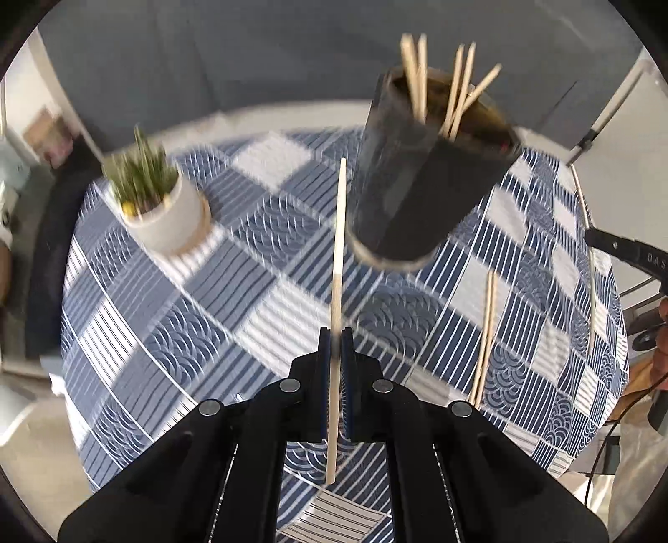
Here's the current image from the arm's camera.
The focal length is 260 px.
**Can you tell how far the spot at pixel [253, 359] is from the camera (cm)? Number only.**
21.0

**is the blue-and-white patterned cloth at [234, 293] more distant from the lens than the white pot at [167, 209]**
Yep.

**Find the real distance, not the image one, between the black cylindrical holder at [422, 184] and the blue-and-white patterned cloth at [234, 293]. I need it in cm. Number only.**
18.4

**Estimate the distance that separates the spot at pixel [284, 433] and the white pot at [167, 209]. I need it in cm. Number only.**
19.1

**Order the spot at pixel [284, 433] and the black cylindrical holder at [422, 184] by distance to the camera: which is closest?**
spot at pixel [284, 433]

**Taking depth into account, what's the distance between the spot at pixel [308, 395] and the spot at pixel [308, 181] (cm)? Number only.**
25.5

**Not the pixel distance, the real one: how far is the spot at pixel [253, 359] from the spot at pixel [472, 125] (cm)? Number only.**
27.1

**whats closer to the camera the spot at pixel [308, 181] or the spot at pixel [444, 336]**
spot at pixel [444, 336]

